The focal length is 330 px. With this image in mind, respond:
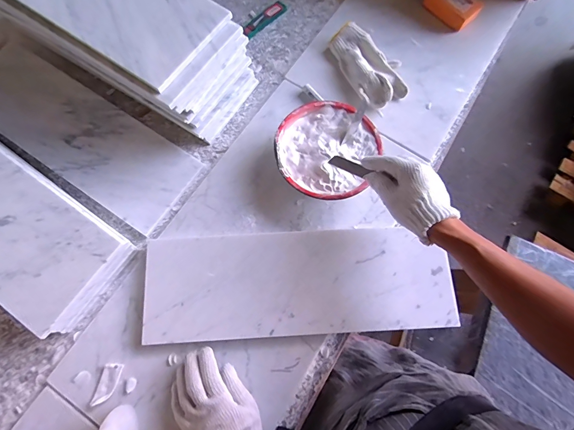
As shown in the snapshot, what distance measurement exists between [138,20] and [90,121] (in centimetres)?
21.8

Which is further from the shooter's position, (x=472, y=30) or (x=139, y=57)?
(x=472, y=30)

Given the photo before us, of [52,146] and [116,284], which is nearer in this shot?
[116,284]

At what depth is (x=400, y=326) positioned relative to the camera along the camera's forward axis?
0.484 m

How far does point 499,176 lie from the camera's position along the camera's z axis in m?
1.372

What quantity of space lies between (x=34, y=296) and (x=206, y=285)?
220 mm

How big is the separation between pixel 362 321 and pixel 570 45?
1.628m

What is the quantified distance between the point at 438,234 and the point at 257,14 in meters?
0.566

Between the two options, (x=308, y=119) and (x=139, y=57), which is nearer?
(x=139, y=57)

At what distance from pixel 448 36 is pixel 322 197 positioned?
43.4cm

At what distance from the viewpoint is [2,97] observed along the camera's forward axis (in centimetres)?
59.6

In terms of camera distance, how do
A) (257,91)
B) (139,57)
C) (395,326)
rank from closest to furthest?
(139,57) → (395,326) → (257,91)

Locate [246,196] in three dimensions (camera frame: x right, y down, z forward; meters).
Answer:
(-0.068, -0.031, 0.549)

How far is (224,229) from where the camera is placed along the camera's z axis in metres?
0.526

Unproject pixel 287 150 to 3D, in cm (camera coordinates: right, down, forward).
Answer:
(0.0, -10.4, 53.3)

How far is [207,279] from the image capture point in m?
0.491

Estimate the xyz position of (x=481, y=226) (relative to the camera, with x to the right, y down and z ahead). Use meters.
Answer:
(0.797, 0.048, 1.354)

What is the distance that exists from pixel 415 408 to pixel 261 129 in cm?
46.2

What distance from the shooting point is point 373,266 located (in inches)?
19.87

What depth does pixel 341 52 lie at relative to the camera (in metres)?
0.614

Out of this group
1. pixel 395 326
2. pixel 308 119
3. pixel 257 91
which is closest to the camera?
pixel 395 326

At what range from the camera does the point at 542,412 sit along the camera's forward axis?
2.007 ft

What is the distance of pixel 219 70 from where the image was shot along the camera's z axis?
0.493m
